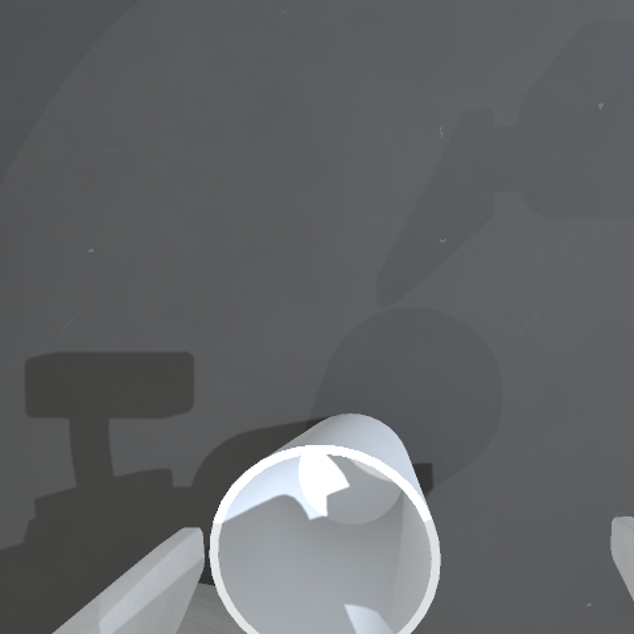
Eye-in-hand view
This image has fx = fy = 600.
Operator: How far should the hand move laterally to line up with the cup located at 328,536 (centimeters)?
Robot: 3 cm to the left.
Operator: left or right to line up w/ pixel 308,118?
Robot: Left.
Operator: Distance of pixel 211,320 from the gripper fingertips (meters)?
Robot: 0.16 m.
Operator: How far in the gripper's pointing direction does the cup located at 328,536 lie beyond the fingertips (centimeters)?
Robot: 10 cm.
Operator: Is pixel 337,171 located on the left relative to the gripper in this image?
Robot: Yep.
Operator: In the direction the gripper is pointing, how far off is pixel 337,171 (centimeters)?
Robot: 12 cm.
